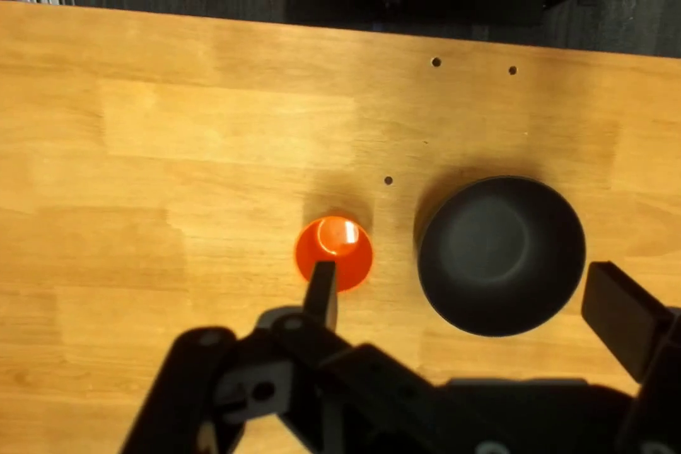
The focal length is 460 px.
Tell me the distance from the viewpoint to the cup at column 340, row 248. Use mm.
529 mm or so.
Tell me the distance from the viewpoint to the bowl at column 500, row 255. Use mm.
527 mm or so.
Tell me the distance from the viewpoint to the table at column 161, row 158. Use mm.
502 mm or so.
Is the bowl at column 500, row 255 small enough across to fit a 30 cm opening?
yes
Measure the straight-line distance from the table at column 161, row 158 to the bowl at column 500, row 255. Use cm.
39 cm or so.
